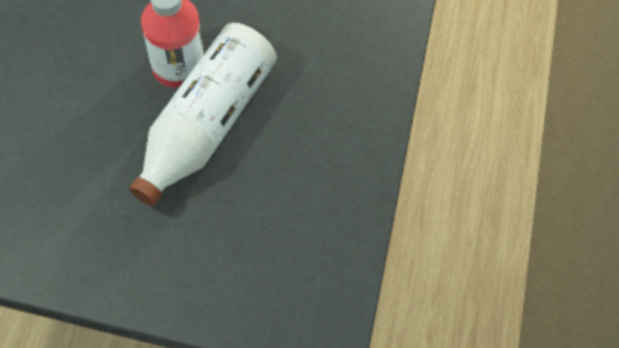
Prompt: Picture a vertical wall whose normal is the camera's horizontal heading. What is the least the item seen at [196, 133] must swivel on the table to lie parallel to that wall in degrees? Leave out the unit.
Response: 61

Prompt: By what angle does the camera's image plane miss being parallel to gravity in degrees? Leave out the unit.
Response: 65

